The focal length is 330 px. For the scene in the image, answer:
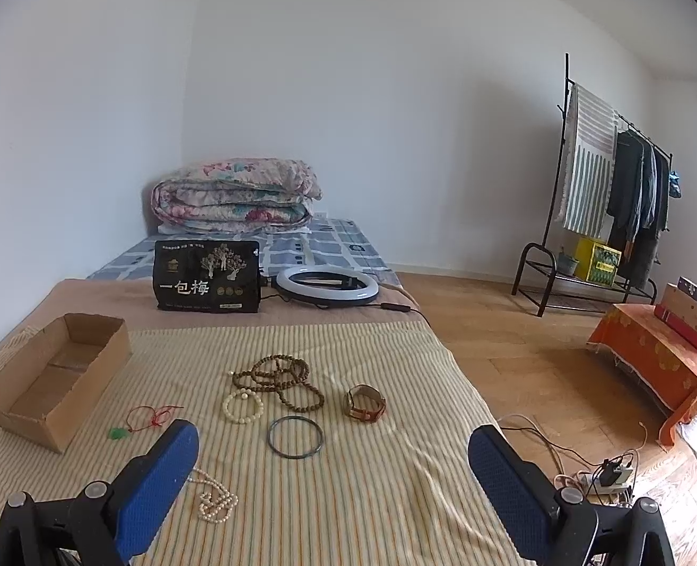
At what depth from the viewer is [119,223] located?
101.9cm

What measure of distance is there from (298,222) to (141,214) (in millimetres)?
713

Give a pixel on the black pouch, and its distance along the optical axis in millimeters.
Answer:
[205,276], 634 millimeters

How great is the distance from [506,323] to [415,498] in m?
1.47

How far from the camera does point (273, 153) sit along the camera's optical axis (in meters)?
1.70

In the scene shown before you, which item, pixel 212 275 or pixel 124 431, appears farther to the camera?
pixel 212 275

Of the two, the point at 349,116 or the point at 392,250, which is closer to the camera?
the point at 349,116

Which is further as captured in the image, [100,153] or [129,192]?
[129,192]

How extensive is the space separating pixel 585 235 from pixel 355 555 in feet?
7.23

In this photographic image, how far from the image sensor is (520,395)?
100.3 cm

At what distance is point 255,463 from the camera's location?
317 mm

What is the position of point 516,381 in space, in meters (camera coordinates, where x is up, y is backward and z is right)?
(-0.353, -1.082, 0.644)

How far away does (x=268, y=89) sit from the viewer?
5.111 feet

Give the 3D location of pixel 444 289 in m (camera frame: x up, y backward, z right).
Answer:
(-0.028, -1.917, 0.578)

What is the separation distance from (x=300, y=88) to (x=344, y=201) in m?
0.72

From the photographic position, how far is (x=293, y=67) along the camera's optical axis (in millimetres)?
1525

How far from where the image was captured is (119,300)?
25.49 inches

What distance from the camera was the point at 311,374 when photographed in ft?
1.59
